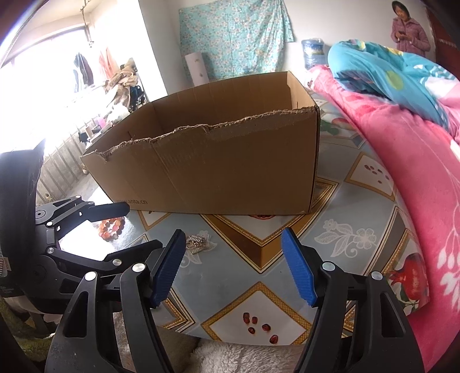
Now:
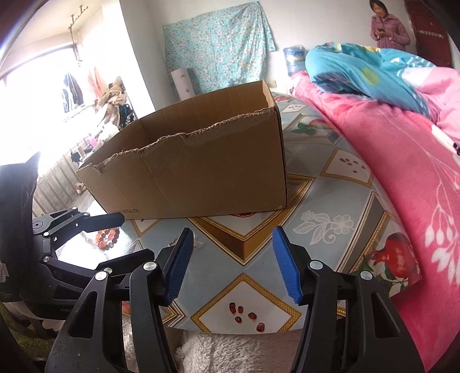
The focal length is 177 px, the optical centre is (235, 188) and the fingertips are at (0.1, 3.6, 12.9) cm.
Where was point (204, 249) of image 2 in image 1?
[217, 251]
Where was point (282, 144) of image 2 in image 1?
[317, 146]
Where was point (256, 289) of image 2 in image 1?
[272, 300]
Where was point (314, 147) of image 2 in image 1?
[337, 148]
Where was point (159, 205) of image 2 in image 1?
[169, 198]
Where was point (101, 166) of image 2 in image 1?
[107, 154]
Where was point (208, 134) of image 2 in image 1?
[235, 129]
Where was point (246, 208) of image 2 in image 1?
[265, 210]
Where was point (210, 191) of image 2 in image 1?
[229, 190]
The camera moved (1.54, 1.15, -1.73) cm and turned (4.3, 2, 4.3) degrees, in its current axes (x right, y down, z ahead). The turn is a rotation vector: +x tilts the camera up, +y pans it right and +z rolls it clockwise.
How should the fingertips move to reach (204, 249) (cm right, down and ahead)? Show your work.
Same point in image 1: (217, 251)
Lens distortion: small
With the camera's turn undone = (217, 251) rotated by (-4.3, -2, -4.3) degrees = (216, 268)
Disparity in y = 268 − 249 = 19 px
Pixels from centre = 268 − 188 = 80 px
Depth = (focal length × move down − pixels from centre × move ahead) ÷ disparity = (177 × 1.15 − 80 × (-1.73)) ÷ 19 = (203.55 − (-138.4)) ÷ 19 = 341.95 ÷ 19 = 18.0 cm
Right of the camera ≈ -3.3 cm
Down from the camera ≈ 6.5 cm
Offset = (right, down, depth) − fingertips = (-3.3, 6.5, 18.0) − (0.1, 3.6, 12.9) = (-3.4, 2.9, 5.1) cm
Between the fingers? no
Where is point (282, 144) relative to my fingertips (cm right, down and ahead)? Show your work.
Same point in image 1: (317, 146)
Lens distortion: too large to triangulate
Depth by eye ≈ 14.0 cm
Right of the camera ≈ 3.9 cm
Down from the camera ≈ -3.6 cm
Offset = (right, down, depth) − fingertips = (3.9, -3.6, 14.0) − (0.1, 3.6, 12.9) = (3.8, -7.2, 1.1) cm
Between the fingers? no
